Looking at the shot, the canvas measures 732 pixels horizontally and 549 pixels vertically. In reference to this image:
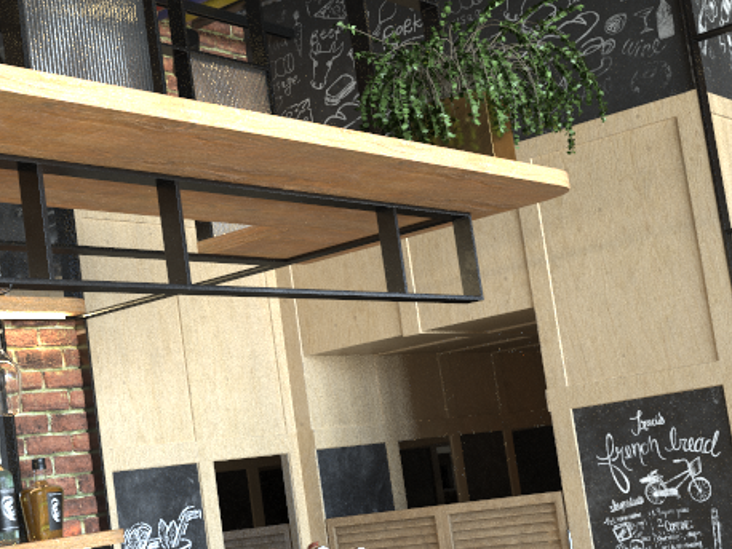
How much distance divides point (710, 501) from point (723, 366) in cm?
40

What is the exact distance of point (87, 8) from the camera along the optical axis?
261 cm

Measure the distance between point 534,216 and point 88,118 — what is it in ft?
8.36

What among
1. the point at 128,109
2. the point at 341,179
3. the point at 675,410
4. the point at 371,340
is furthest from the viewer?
the point at 371,340

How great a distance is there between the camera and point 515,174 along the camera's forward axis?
3188 millimetres

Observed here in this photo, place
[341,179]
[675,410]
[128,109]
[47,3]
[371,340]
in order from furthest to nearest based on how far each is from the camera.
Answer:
1. [371,340]
2. [675,410]
3. [341,179]
4. [47,3]
5. [128,109]

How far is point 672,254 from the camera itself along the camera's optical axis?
14.1 feet

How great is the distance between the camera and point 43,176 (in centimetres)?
253

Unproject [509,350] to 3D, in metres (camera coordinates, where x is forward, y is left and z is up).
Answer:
(6.13, -0.62, -0.33)

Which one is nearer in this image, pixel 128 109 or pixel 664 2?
pixel 128 109

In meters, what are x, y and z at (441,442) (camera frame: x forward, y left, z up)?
(5.73, -0.31, -0.69)

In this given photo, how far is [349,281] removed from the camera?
16.4 feet

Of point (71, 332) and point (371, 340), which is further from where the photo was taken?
point (371, 340)

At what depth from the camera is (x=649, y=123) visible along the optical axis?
4.35m

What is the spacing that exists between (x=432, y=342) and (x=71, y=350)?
152cm

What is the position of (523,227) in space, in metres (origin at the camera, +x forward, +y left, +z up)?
(4.59, -0.50, 0.15)

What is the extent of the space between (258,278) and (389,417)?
798 millimetres

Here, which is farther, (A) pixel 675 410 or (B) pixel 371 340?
(B) pixel 371 340

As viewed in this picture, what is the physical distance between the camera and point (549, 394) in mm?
4513

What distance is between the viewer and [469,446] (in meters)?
5.89

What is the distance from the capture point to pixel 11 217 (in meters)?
4.23

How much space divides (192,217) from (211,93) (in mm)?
721

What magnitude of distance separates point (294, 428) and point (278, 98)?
4.02 ft
